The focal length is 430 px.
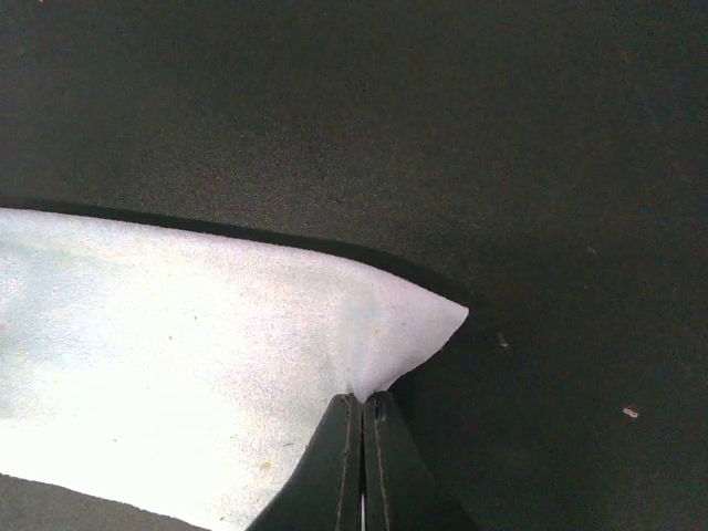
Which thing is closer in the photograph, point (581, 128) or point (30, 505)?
point (581, 128)

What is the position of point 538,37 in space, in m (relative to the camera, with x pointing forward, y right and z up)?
(0.087, 0.038, 0.047)

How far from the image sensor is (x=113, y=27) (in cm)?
10.1

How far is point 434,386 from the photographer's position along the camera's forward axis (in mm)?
95

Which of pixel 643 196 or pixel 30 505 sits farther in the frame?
pixel 30 505

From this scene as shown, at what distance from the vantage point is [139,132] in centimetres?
10.2

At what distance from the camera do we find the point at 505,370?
0.093m

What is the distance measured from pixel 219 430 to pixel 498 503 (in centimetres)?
6.5

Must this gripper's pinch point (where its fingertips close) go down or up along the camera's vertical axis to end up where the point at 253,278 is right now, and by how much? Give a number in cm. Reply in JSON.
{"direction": "up", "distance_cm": 3.1}

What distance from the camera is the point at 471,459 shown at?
3.75 inches

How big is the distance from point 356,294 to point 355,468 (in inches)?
1.46

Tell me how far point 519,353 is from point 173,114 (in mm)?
95

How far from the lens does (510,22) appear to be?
0.088 meters

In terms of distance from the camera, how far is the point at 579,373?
0.297 ft

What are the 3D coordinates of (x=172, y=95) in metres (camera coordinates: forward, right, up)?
(0.100, -0.041, 0.040)

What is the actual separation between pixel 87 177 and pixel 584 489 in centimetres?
13.5

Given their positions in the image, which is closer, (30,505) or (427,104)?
(427,104)

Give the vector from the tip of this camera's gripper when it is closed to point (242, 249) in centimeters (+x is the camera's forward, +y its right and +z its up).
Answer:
(0.1, -2.6, 3.7)

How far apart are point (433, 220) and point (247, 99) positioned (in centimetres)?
5.0

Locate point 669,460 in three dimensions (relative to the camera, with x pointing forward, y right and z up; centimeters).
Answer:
(8.9, 6.7, -4.0)

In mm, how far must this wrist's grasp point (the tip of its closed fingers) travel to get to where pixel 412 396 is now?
12

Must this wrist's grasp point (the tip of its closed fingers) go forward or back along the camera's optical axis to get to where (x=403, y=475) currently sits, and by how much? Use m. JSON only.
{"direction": "back", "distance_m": 0.037}

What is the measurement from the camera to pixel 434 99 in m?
0.091

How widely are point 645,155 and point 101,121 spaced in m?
0.121

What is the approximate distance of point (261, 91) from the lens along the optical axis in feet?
0.317
